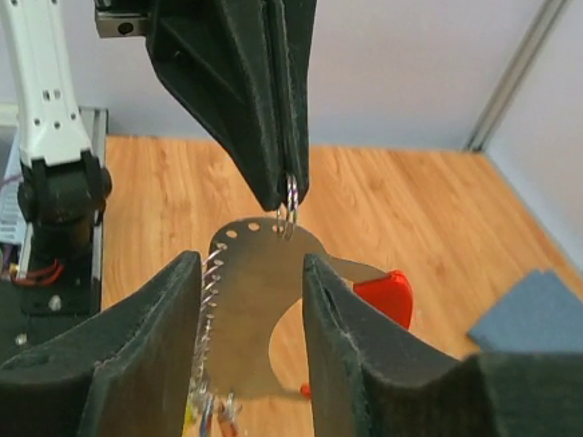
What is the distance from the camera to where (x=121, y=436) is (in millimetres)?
71

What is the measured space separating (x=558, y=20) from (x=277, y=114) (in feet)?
2.992

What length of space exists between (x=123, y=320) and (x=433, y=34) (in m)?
0.905

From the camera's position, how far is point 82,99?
829mm

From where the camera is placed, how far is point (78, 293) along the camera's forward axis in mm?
577

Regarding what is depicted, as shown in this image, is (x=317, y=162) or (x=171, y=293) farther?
(x=317, y=162)

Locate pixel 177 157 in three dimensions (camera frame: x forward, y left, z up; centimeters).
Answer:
(80.7, 17.9, 9.6)

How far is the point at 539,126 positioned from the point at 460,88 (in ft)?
0.511

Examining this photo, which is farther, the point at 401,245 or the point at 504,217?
the point at 504,217

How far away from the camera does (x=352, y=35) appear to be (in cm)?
85.6

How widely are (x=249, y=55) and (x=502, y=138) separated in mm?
972

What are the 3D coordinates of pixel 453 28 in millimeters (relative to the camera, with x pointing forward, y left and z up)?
(891, -280, 328)

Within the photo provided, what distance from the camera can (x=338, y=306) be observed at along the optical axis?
0.102m

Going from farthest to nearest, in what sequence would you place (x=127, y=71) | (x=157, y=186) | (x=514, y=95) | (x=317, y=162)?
(x=514, y=95) → (x=317, y=162) → (x=127, y=71) → (x=157, y=186)

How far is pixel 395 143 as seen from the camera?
1045 mm

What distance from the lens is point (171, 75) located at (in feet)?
0.651

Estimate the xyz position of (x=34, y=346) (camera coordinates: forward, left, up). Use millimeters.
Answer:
(523, 262, -131)

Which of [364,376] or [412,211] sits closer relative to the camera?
[364,376]

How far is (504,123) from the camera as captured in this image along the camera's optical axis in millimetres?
1020

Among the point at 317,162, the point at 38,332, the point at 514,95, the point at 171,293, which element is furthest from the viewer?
the point at 514,95

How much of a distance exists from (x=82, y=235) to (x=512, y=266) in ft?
2.027

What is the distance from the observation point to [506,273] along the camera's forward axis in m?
0.788

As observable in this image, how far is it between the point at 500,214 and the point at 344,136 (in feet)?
1.030
